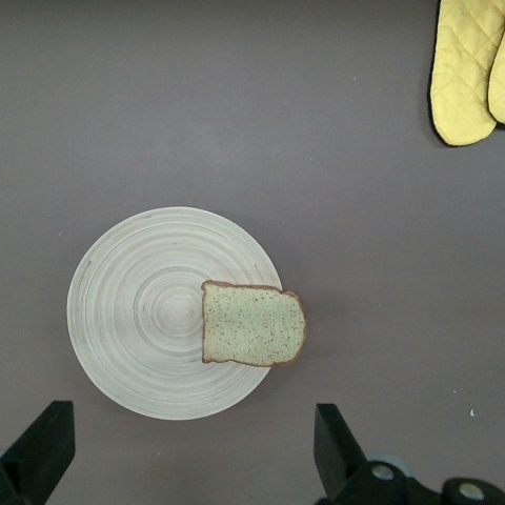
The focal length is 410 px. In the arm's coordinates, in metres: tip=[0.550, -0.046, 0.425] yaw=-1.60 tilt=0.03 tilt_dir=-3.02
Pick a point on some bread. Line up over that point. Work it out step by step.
Bread: pixel (253, 324)
Spot straight below the gripper: (213, 266)
Gap right in the image ≈ 0.051 m
Gap up in the image ≈ -0.077 m
Image right, in the arm's axes = (cos(yaw), sin(yaw)) = (cos(-1.60), sin(-1.60)) = (-0.029, -1.000)
Image up, in the arm's axes = (-sin(yaw), cos(yaw)) = (1.000, -0.029)
Move = gap right · image right + gap up · image up = 0.051 · (-0.029, -1.000) + (-0.077) · (1.000, -0.029) = (-0.078, -0.049) m
Target = tip + move = (0.550, -0.046) + (-0.078, -0.049) = (0.472, -0.095) m
Distance to move = √((-0.078)² + (-0.049)²) = 0.092 m
Already lined up (within 0.02 m)? 0.092 ≥ 0.02, so no
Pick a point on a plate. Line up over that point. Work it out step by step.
Plate: pixel (140, 316)
Spot straight below the gripper: (213, 266)
Gap right in the image ≈ -0.107 m
Gap up in the image ≈ -0.071 m
Image right, in the arm's axes = (cos(yaw), sin(yaw)) = (cos(-1.60), sin(-1.60)) = (-0.029, -1.000)
Image up, in the arm's axes = (-sin(yaw), cos(yaw)) = (1.000, -0.029)
Move = gap right · image right + gap up · image up = -0.107 · (-0.029, -1.000) + (-0.071) · (1.000, -0.029) = (-0.068, 0.109) m
Target = tip + move = (0.550, -0.046) + (-0.068, 0.109) = (0.482, 0.063) m
Distance to move = √((-0.068)² + 0.109²) = 0.128 m
Already lined up (within 0.02 m)? 0.128 ≥ 0.02, so no
